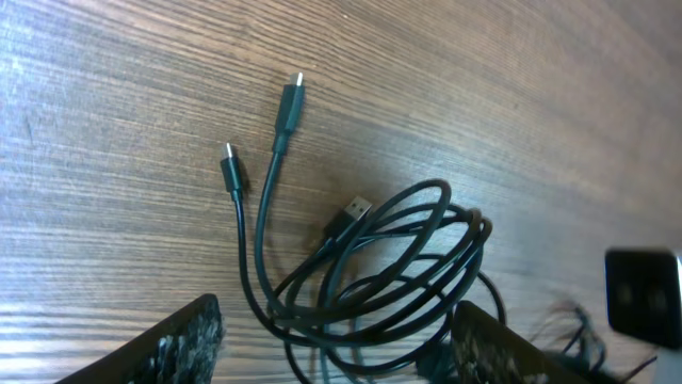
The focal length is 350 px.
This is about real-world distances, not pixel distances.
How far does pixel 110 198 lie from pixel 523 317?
313 millimetres

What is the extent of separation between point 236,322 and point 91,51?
14.3cm

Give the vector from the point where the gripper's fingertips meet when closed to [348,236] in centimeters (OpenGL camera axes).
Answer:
(0.5, 0.9, -10.6)

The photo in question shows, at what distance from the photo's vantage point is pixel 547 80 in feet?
0.871

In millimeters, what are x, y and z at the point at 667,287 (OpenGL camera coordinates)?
(138, -40, -145)

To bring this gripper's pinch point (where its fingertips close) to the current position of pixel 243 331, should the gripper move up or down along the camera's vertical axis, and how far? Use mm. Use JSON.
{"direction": "down", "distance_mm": 41}

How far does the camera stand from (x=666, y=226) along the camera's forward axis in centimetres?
38.8

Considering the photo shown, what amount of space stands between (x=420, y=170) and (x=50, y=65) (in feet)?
0.629

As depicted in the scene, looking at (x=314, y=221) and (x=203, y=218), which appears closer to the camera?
(x=203, y=218)

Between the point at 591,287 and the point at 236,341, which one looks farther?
the point at 591,287

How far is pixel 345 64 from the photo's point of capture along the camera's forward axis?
19.1 centimetres

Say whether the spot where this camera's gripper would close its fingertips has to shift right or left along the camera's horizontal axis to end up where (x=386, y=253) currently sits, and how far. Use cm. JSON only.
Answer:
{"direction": "right", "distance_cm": 3.0}

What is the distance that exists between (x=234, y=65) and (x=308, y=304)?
0.135 metres

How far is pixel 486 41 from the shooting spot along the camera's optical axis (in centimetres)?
23.3

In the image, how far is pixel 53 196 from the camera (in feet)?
0.467

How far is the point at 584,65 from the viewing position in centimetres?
28.3

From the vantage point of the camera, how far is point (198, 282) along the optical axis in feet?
0.567

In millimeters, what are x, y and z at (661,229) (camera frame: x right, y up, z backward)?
(358, -41, -383)

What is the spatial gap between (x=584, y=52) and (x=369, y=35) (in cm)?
20.5

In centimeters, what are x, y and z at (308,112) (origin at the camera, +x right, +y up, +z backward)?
(-1.8, 4.3, -18.6)

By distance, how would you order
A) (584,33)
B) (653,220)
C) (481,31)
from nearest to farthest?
(481,31), (584,33), (653,220)

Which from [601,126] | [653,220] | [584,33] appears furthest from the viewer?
[653,220]

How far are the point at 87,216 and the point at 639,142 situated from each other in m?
0.451

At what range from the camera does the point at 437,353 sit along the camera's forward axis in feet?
0.532

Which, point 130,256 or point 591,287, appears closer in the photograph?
point 130,256

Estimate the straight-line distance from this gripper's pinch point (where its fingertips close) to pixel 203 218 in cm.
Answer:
10.2

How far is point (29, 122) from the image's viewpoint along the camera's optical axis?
13.6 centimetres
